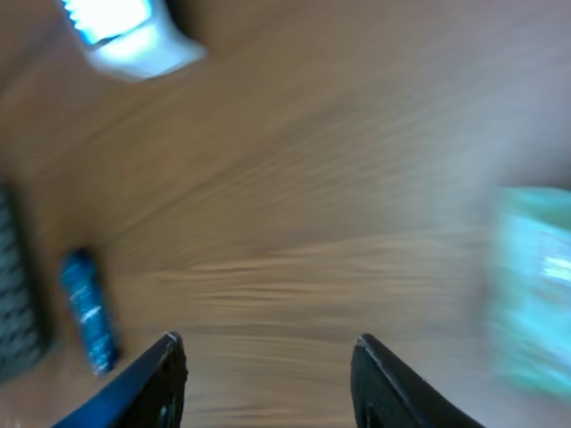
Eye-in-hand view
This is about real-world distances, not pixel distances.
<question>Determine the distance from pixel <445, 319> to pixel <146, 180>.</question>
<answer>approx. 365mm</answer>
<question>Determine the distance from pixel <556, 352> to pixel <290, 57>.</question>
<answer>approx. 294mm</answer>
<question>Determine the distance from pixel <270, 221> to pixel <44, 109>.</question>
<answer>approx. 464mm</answer>
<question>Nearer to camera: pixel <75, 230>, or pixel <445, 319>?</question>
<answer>pixel <445, 319></answer>
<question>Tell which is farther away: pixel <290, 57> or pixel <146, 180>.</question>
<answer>pixel <146, 180></answer>
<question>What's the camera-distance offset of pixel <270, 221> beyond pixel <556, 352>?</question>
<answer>approx. 128mm</answer>
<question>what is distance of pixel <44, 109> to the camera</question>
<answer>approx. 595mm</answer>
